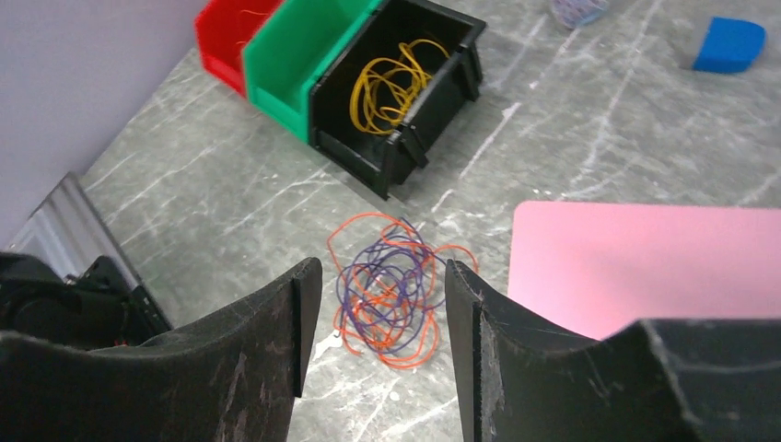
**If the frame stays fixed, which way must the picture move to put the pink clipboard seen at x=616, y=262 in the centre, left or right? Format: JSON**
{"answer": "left"}

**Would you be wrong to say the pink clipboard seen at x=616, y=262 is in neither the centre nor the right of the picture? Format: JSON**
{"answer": "yes"}

